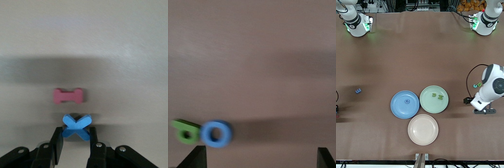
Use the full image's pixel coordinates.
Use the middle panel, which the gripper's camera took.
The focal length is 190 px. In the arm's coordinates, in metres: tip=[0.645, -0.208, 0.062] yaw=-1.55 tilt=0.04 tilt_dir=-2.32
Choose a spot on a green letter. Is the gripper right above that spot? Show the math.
Green letter: pixel (185, 132)
Going straight down, the gripper lands at: (264, 130)
Gap right in the image ≈ -0.095 m
Gap up in the image ≈ 0.000 m
Image right, in the arm's axes = (cos(yaw), sin(yaw)) = (cos(-1.55), sin(-1.55)) = (0.021, -1.000)
Image up, in the arm's axes = (-sin(yaw), cos(yaw)) = (1.000, 0.021)
Move = gap right · image right + gap up · image up = -0.095 · (0.021, -1.000) + 0.000 · (1.000, 0.021) = (-0.002, 0.095) m
Target = tip + move = (0.645, -0.208) + (-0.002, 0.095) = (0.643, -0.113) m
Distance to move = √((-0.002)² + 0.095²) = 0.095 m
Lined up (within 0.02 m)? 0.095 ≥ 0.02, so no
